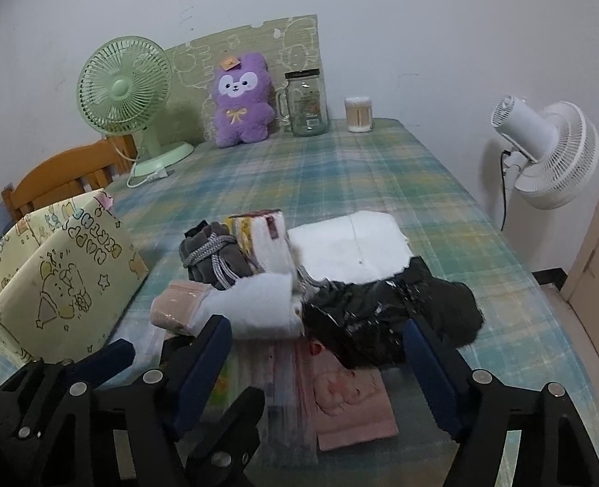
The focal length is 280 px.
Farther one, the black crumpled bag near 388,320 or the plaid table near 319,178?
The plaid table.
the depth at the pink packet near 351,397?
5.0 inches.
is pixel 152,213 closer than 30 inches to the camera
Yes.
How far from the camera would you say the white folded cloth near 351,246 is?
8.0 inches.
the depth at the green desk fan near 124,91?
16.3 inches.
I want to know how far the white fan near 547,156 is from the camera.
16.4 inches.
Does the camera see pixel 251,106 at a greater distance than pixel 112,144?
No.
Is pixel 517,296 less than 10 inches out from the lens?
Yes.
